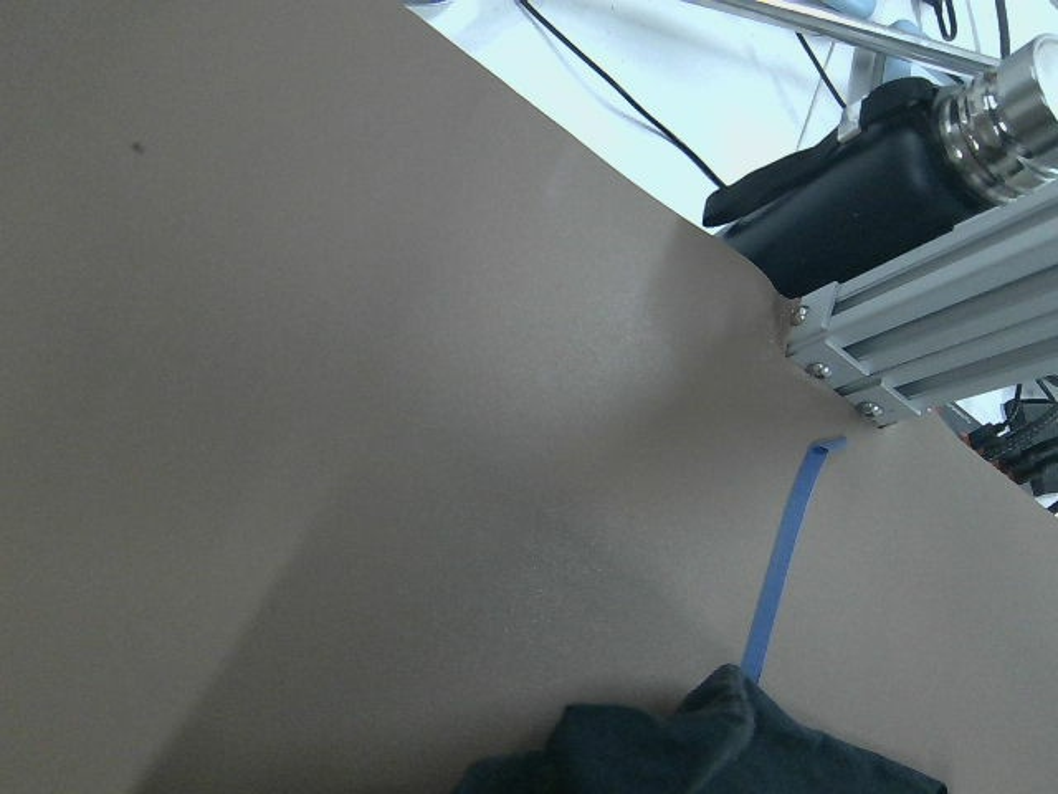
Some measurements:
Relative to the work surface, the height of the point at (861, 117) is 0.06 metres.
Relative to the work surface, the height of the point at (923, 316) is 0.06 metres.
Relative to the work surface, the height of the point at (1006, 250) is 0.10 metres.
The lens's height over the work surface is 0.24 metres.
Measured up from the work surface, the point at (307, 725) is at 0.00 metres.
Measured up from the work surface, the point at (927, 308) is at 0.07 metres.
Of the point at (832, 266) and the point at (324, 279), the point at (324, 279) is lower.
